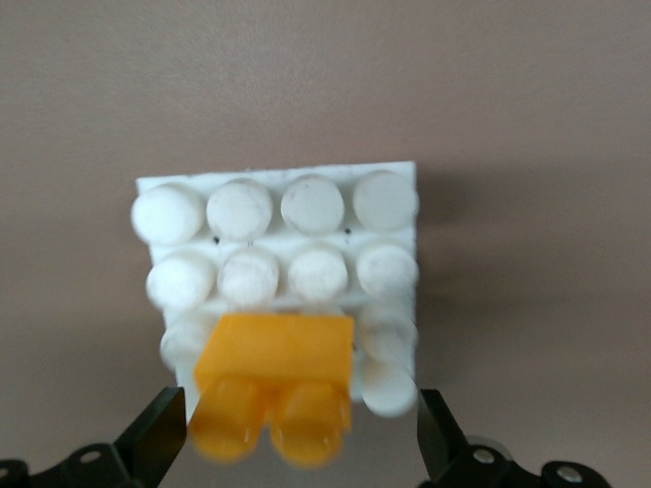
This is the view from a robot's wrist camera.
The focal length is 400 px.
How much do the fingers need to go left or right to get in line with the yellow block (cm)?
1.0cm to the left, more or less.

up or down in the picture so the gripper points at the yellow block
The gripper should go up.

